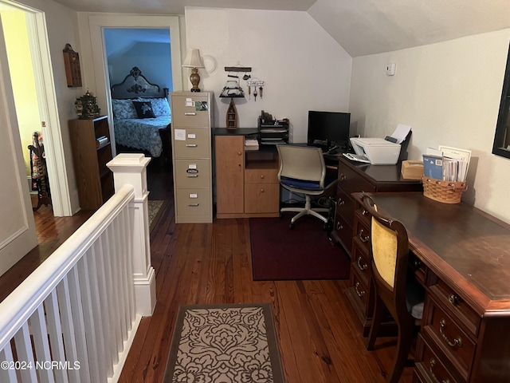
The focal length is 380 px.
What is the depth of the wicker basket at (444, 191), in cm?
205.9
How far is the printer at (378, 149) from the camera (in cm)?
276.8
